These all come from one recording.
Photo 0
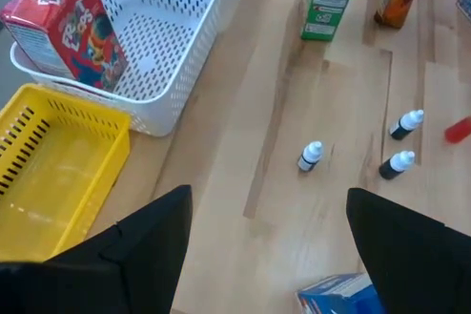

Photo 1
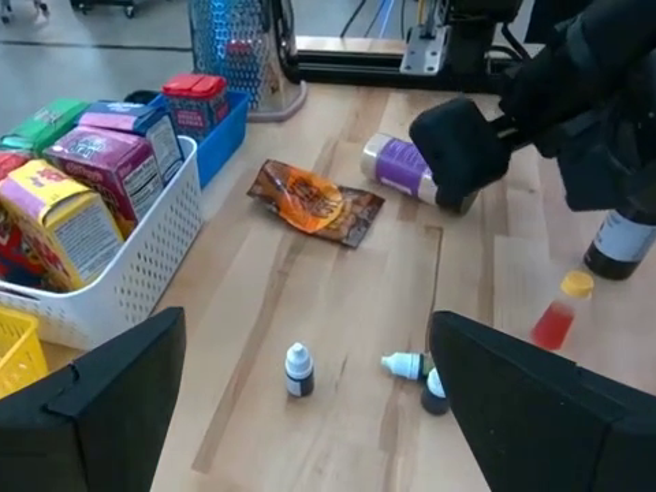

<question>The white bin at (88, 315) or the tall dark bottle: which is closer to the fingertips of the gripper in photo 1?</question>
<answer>the white bin</answer>
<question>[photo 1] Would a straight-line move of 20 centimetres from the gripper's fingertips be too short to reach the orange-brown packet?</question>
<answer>yes</answer>
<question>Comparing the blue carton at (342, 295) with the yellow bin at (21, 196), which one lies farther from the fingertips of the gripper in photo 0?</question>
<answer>the yellow bin</answer>
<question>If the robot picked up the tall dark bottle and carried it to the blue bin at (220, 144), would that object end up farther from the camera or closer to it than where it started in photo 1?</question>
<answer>farther</answer>
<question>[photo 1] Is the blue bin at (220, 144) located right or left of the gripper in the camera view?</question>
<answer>left</answer>
